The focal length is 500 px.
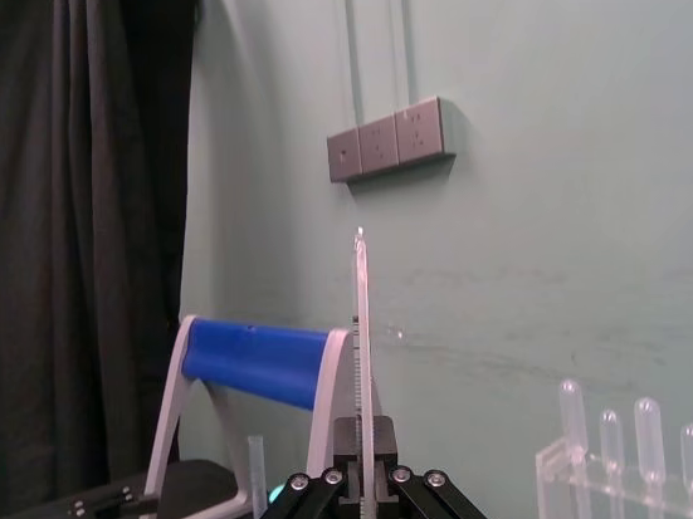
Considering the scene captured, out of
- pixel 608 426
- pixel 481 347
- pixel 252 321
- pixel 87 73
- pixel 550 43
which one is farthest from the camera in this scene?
pixel 252 321

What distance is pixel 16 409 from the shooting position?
3.511 feet

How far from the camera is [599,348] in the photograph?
25.04 inches

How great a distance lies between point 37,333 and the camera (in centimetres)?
107.5

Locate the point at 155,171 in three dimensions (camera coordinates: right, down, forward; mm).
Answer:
(-486, -224, 1241)

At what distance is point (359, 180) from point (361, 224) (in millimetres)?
83

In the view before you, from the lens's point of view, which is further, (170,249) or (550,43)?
(170,249)

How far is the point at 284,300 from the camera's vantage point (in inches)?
44.17

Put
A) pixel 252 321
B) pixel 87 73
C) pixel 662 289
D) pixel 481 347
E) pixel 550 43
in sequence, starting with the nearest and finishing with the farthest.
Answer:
pixel 662 289
pixel 550 43
pixel 481 347
pixel 87 73
pixel 252 321

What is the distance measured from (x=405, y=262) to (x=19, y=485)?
0.979 metres

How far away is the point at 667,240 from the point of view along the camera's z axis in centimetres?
57.6

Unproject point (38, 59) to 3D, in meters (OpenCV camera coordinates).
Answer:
(-0.721, -0.468, 1.123)

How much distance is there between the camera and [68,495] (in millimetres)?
995

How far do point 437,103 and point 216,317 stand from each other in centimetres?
87.4

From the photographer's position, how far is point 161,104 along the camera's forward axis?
125.5cm

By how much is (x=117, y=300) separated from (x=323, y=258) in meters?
0.411

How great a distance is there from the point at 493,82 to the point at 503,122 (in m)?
0.063

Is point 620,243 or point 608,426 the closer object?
point 608,426

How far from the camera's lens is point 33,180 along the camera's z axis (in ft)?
3.567

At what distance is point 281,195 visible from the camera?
1114mm

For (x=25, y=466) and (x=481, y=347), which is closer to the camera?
(x=481, y=347)

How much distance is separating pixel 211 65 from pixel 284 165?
441mm

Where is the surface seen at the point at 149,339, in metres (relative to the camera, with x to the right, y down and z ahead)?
(-0.397, 0.162, 0.984)
